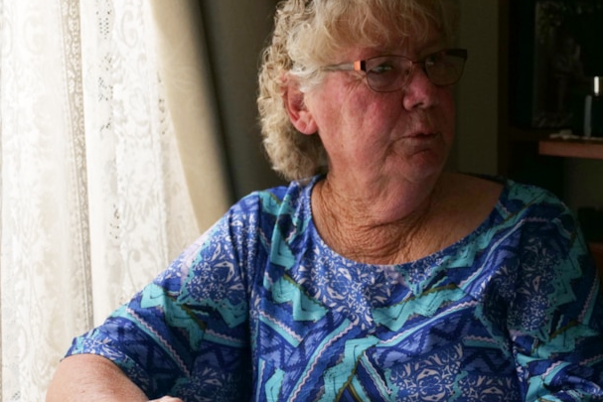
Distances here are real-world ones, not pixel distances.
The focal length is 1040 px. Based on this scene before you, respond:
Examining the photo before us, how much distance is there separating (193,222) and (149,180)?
15 centimetres

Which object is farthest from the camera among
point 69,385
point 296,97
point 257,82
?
point 257,82

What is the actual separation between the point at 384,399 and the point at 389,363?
0.05 metres

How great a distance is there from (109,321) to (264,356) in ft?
0.81

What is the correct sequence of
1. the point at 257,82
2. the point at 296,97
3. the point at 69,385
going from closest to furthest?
the point at 69,385 < the point at 296,97 < the point at 257,82

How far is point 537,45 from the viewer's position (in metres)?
2.53

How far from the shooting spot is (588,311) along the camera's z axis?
58.7 inches

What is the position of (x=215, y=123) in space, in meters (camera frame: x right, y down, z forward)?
(-0.17, -0.15, 2.07)

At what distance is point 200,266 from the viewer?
1.66 meters

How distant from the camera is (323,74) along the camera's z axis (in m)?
1.65

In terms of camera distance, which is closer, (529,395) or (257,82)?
(529,395)

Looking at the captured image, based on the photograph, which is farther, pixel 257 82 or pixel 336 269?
pixel 257 82

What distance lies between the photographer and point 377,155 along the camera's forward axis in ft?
5.29

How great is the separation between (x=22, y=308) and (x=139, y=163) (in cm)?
36

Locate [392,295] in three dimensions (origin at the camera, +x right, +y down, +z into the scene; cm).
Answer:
(14, 14, 158)

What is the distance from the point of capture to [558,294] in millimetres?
1497

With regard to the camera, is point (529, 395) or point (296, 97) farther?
point (296, 97)

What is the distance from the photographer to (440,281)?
1558 millimetres

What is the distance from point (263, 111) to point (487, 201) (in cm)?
48

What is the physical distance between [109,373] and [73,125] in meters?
0.57

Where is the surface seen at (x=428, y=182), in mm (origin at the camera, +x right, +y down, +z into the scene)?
(198, -30, 1612)

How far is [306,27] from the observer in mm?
1669

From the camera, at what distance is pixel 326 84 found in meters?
1.66
